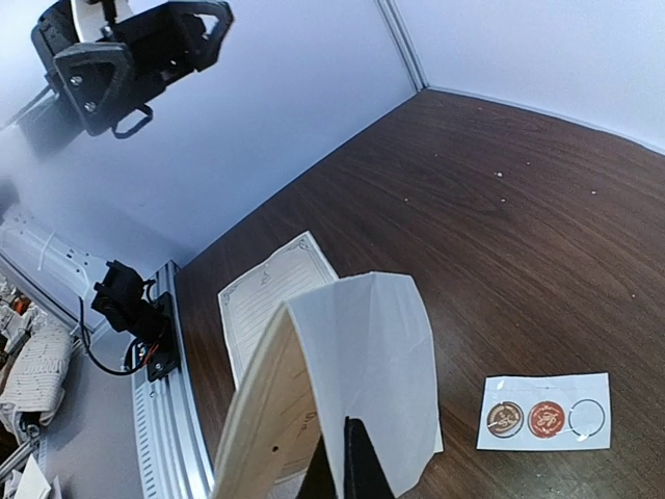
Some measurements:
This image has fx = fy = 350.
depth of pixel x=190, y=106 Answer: Its depth is about 60.3 cm.
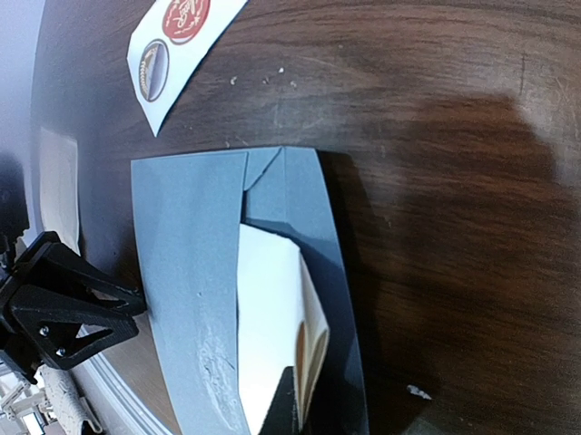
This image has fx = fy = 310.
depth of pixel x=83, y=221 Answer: Its depth is about 23.8 cm.
